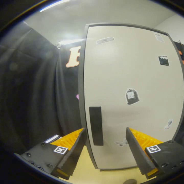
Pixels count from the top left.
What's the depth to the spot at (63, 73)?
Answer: 83.1 centimeters.
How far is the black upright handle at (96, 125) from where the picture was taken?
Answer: 18.3 centimeters.
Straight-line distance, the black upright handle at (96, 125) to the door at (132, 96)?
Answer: 12.1 centimeters.
